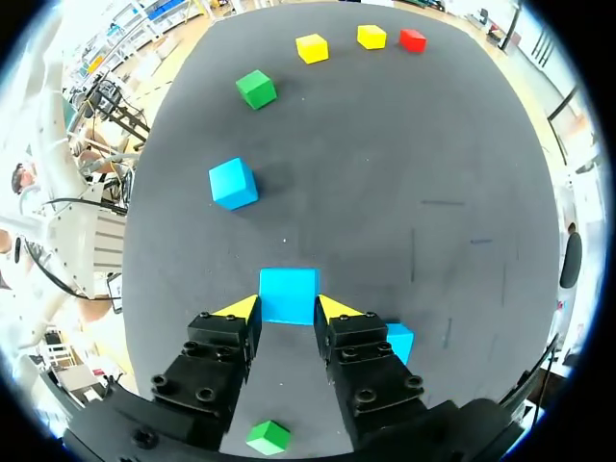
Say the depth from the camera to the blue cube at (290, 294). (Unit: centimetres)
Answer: 10.3
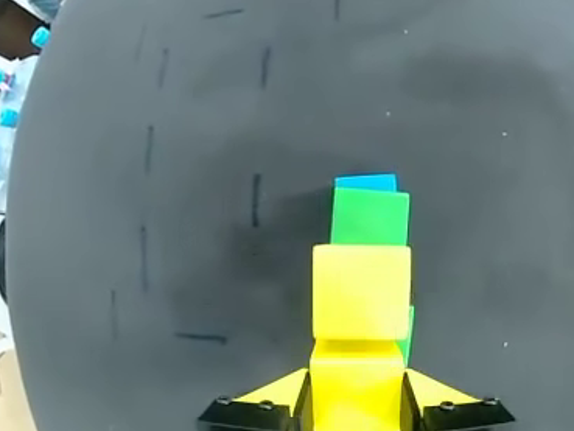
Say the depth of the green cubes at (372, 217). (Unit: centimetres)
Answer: 12.7
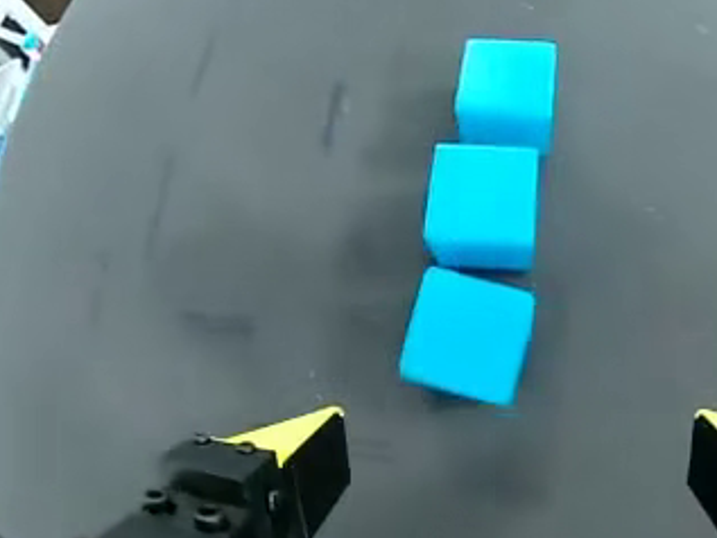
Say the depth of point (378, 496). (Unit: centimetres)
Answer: 14.7
